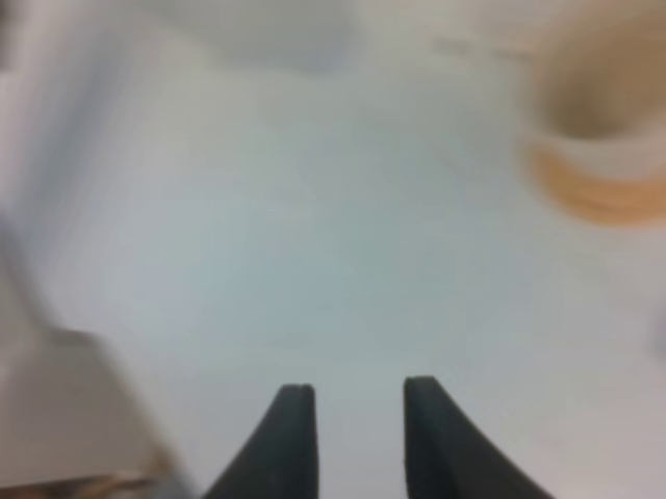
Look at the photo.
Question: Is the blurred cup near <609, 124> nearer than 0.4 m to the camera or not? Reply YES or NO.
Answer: YES

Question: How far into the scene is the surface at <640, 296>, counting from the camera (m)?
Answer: 0.221 m

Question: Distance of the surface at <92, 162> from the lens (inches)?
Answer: 18.5 in

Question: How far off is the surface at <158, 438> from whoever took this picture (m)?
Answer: 0.362 m

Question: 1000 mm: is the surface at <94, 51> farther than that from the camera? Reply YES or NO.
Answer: NO

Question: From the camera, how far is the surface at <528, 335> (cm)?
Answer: 24.2 cm

